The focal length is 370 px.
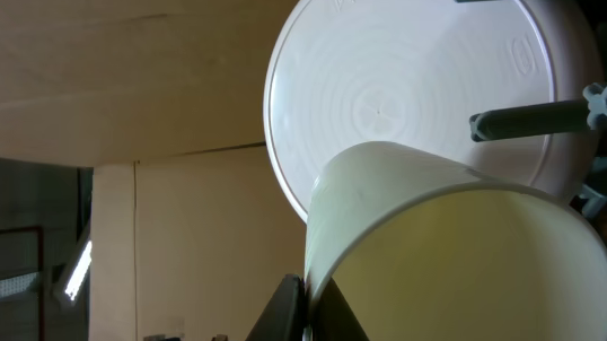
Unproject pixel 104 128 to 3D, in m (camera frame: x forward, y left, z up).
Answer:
(0.684, 0.372, 0.079)

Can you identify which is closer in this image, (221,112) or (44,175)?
(221,112)

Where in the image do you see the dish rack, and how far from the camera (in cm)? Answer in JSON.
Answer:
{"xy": [537, 122], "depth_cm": 12.7}

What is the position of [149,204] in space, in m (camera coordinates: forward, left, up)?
(1.217, 0.508, -0.113)

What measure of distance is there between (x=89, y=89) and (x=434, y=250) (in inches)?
20.08

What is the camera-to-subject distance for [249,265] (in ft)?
3.979

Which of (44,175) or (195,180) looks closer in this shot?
(195,180)

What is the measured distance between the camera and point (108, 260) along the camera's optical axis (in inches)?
48.10

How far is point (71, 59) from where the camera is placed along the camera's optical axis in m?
0.404

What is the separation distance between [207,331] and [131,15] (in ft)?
3.628

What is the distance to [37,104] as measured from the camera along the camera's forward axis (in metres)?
0.519

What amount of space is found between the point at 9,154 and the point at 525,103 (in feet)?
2.996

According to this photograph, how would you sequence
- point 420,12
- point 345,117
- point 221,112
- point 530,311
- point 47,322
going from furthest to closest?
1. point 47,322
2. point 221,112
3. point 345,117
4. point 420,12
5. point 530,311

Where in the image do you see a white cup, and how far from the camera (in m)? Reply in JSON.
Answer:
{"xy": [446, 263], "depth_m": 0.140}

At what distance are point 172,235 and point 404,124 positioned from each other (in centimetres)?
116.4

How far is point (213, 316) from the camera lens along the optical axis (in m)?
1.203

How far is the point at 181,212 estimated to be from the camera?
1.217 meters

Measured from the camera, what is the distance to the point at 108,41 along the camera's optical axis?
377mm

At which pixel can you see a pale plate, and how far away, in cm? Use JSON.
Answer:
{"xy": [403, 82], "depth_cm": 18.1}

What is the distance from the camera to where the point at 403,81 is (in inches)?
7.13
